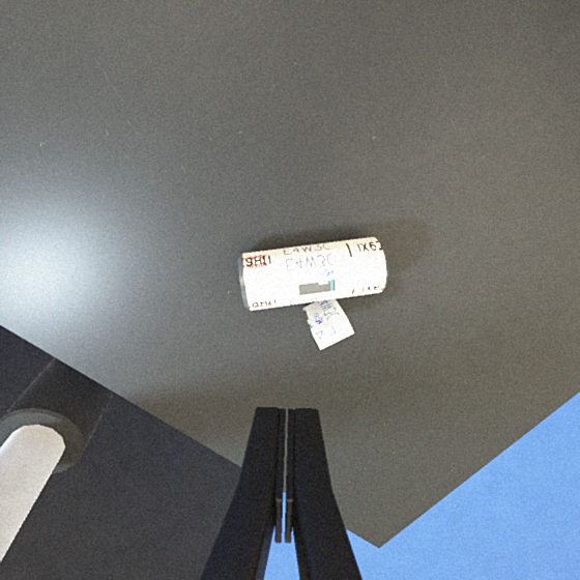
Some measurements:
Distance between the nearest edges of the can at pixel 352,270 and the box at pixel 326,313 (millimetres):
8 mm
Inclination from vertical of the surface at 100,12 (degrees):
90 degrees
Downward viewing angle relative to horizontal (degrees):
67 degrees
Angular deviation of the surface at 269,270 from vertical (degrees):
54 degrees
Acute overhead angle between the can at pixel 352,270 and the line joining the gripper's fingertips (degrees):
7 degrees
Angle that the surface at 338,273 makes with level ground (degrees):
12 degrees
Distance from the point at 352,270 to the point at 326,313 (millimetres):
54 mm
